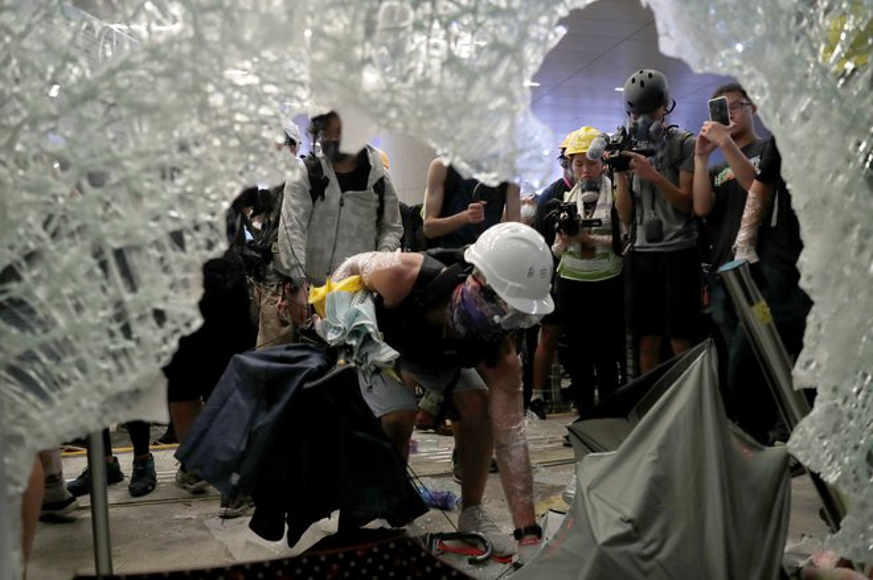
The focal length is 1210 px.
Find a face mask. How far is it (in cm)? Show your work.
Pixel: (484, 312)
Edge pixels: (450, 301), (532, 325)
Size in pixels = sqrt((532 - 450)^2 + (325 - 301)^2) = 85 px
True size ≈ 27.1 cm
Distance from the camera = focal length * true size / size in pixels = 1210 * 27.1 / 85 = 385.8 cm
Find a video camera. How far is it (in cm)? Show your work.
Pixel: (618, 147)
Edge pixels: (589, 151), (656, 148)
Size in pixels = sqrt((656 - 589)^2 + (151 - 148)^2) = 67 px
True size ≈ 27.0 cm
Distance from the camera = focal length * true size / size in pixels = 1210 * 27.0 / 67 = 487.6 cm
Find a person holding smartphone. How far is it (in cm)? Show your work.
Pixel: (770, 250)
Edge pixels: (733, 83), (767, 443)
Size in pixels = sqrt((767 - 733)^2 + (443 - 83)^2) = 362 px
True size ≈ 132.3 cm
Distance from the camera = focal length * true size / size in pixels = 1210 * 132.3 / 362 = 442.2 cm
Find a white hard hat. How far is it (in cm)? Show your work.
Pixel: (515, 266)
Edge pixels: (488, 229), (549, 312)
Size in pixels = sqrt((549 - 488)^2 + (312 - 229)^2) = 103 px
True size ≈ 32.3 cm
Distance from the camera = focal length * true size / size in pixels = 1210 * 32.3 / 103 = 379.4 cm
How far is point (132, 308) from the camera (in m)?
2.539
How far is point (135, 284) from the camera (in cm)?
254.7
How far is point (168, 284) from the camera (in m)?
2.552
